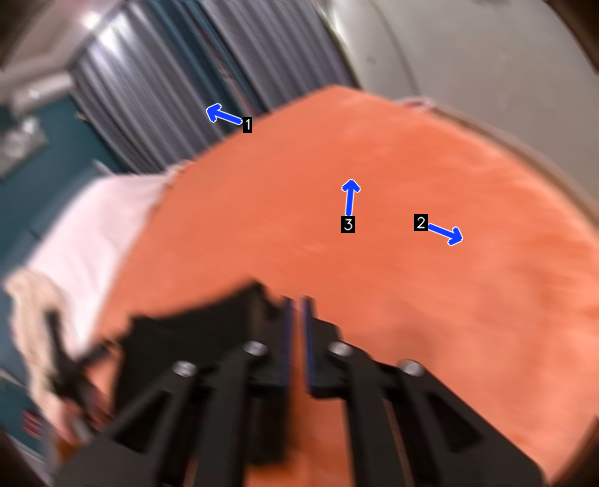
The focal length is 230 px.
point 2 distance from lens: 19 cm
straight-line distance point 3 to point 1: 187 cm
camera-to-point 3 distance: 34 cm
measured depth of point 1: 164 cm
